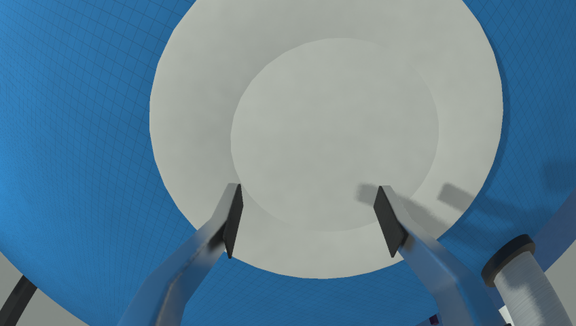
I need to line up with the plate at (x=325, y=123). How far sideways? Report lengths in cm. Use a full sentence.
The lateral shift required before the jaws line up with the plate is 1.1 cm to the right.
Fingertips to the point at (x=344, y=83): how far? Report lengths in cm. Use a full sentence.
Right now, the point at (x=344, y=83) is 6.4 cm from the gripper tips.
What horizontal-and-vertical displacement aligns the gripper with the point at (x=441, y=242)? Report lengths in cm. Use a full sentence.
Aligning the claw with the point at (x=441, y=242) in the gripper frame takes 13.7 cm to the right and 9.5 cm down.
What's the lateral misalignment of the point at (x=414, y=18) relative to the jaws? Report lengths in cm. Use a full sentence.
Laterally, the point at (x=414, y=18) lies away from the gripper tips by 5.4 cm to the right.
What's the along-axis gap between the gripper tips and the plate? Report lengths in cm. Use a full sentence.
Along where the gripper points, the separation between its tips and the plate is 4.2 cm.
Estimate the distance from the camera to the point at (x=441, y=242). Report lengths in cm. Use a full sentence.
Looking through the camera, the point at (x=441, y=242) is about 19.2 cm away.
